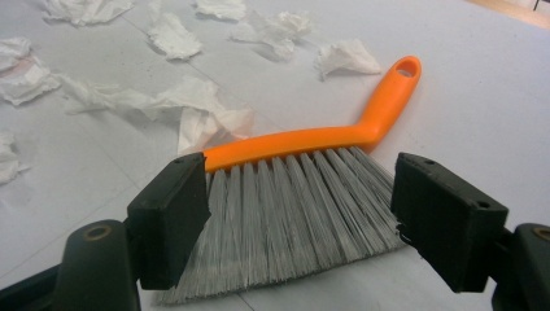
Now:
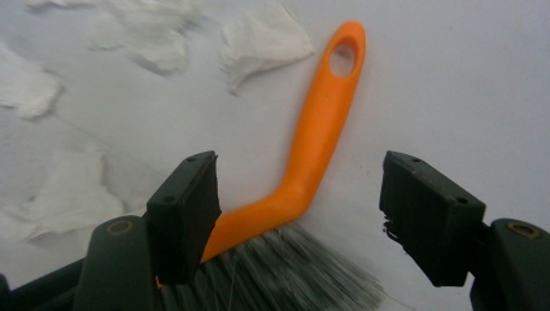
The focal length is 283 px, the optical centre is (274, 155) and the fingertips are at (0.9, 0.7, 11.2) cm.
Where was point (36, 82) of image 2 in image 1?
[186, 44]
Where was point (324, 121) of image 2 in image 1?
[392, 96]
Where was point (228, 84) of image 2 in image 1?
[318, 75]
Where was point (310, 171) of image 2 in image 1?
[382, 122]
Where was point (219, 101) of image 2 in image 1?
[309, 82]
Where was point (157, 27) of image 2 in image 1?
[280, 33]
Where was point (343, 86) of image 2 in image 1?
[406, 81]
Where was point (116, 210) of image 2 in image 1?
[222, 110]
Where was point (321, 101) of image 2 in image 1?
[389, 86]
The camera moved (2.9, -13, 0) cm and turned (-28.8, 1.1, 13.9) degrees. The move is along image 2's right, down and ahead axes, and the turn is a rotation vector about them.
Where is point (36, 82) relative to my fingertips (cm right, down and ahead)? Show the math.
In image 1: (186, 44)
Lens distortion: small
Corrected for the turn = (186, 44) rotated by (28.8, -1.1, -13.9) degrees = (85, -141)
Disparity in y = -141 - 82 = -223 px
Pixels from centre = -141 - 155 = -296 px
Depth = (focal length * move down - pixels from centre * move ahead) / disparity = (283 * (-13) - (-296) * 0) / (-223) = (-3679 - 0) / (-223) = -3679 / (-223) = 16.5 cm
Right of the camera = (x - centre x) * depth / focal length = (36 - 274) * 16.5 / 283 = -13.9 cm
Down from the camera = (y - centre y) * depth / focal length = (82 - 155) * 16.5 / 283 = -4.3 cm
Offset = (right, down, depth) - fingertips = (-13.9, -4.3, 16.5) - (0.9, 0.7, 11.2) = (-14.8, -5.0, 5.3) cm
Between the fingers? no
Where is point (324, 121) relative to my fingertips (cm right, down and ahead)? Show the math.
In image 1: (392, 96)
Lens distortion: small
Corrected for the turn = (392, 96) rotated by (28.8, -1.1, -13.9) degrees = (378, -124)
Disparity in y = -124 - 121 = -245 px
Pixels from centre = -124 - 155 = -279 px
Depth = (focal length * move down - pixels from centre * move ahead) / disparity = (283 * (-13) - (-279) * 0) / (-245) = (-3679 - 0) / (-245) = -3679 / (-245) = 15.0 cm
Right of the camera = (x - centre x) * depth / focal length = (324 - 274) * 15.0 / 283 = 2.7 cm
Down from the camera = (y - centre y) * depth / focal length = (121 - 155) * 15.0 / 283 = -1.8 cm
Offset = (right, down, depth) - fingertips = (2.7, -1.8, 15.0) - (0.9, 0.7, 11.2) = (1.8, -2.5, 3.8) cm
Between the fingers? no
